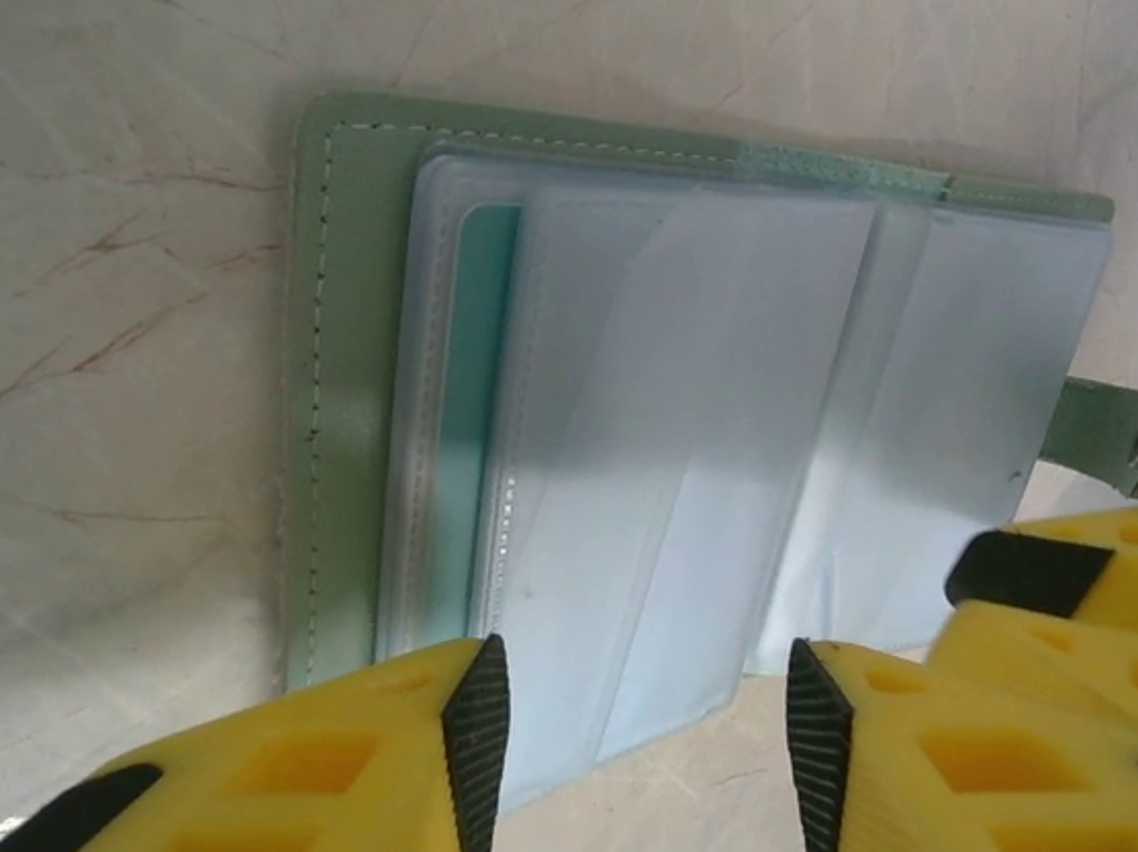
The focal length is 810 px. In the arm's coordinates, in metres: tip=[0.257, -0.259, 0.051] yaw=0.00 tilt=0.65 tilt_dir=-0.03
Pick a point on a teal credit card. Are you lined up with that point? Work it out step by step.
Teal credit card: at (485, 417)
Spot straight below the gripper: (553, 584)
Error right in the picture ≈ -0.006 m
Error up in the picture ≈ 0.027 m
Picture right, in the arm's axes = (cos(yaw), sin(yaw)) = (cos(0.00), sin(0.00)) = (1.000, 0.000)
Picture up, in the arm's axes = (-sin(yaw), cos(yaw)) = (0.000, 1.000)
Move = error right × picture right + error up × picture up = -0.006 × (1.000, 0.000) + 0.027 × (0.000, 1.000) = (-0.006, 0.027) m
New position = tip + move = (0.257, -0.259) + (-0.006, 0.027) = (0.251, -0.232) m
Length of the move = √((-0.006)² + 0.027²) = 0.028 m
Lined up (within 0.02 m)? 0.028 ≥ 0.02, so no
